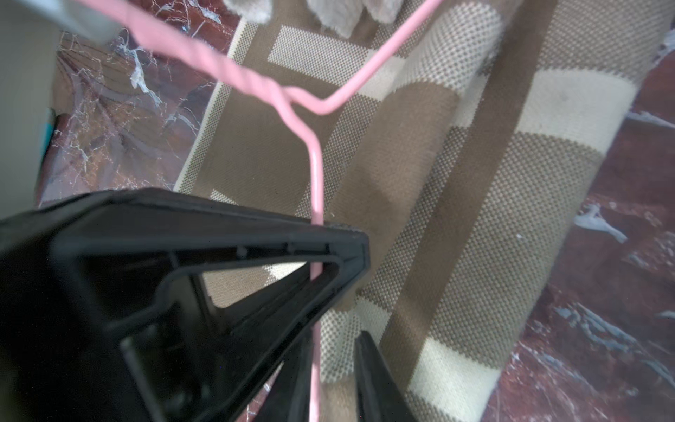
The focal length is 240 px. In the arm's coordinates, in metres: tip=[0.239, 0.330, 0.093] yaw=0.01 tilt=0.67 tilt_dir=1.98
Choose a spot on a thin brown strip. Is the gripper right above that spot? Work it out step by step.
Thin brown strip: pixel (462, 197)
Spot straight below the gripper: (360, 307)
Offset right in the picture ≈ 0.061 m
Offset up in the picture ≈ 0.062 m
Picture right, in the arm's axes = (cos(yaw), sin(yaw)) = (cos(0.01), sin(0.01)) = (1.000, 0.010)
Picture up, in the arm's axes = (-sin(yaw), cos(yaw)) = (-0.010, 1.000)
Move = offset right × picture right + offset up × picture up = 0.061 × (1.000, 0.010) + 0.062 × (-0.010, 1.000) = (0.060, 0.063) m
Target = tip + move = (0.239, 0.330) + (0.060, 0.063) = (0.299, 0.393) m
Distance to move = √(0.060² + 0.063²) = 0.087 m
Lined up (within 0.02 m)? 0.087 ≥ 0.02, so no
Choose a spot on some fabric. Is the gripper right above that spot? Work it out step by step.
Fabric: pixel (467, 144)
Spot straight below the gripper: (360, 307)
Offset right in the picture ≈ 0.066 m
Offset up in the picture ≈ 0.091 m
Picture right, in the arm's axes = (cos(yaw), sin(yaw)) = (cos(0.01), sin(0.01)) = (1.000, 0.010)
Picture up, in the arm's axes = (-sin(yaw), cos(yaw)) = (-0.010, 1.000)
Move = offset right × picture right + offset up × picture up = 0.066 × (1.000, 0.010) + 0.091 × (-0.010, 1.000) = (0.065, 0.092) m
Target = tip + move = (0.239, 0.330) + (0.065, 0.092) = (0.304, 0.422) m
Distance to move = √(0.065² + 0.092²) = 0.113 m
Lined up (within 0.02 m)? 0.113 ≥ 0.02, so no
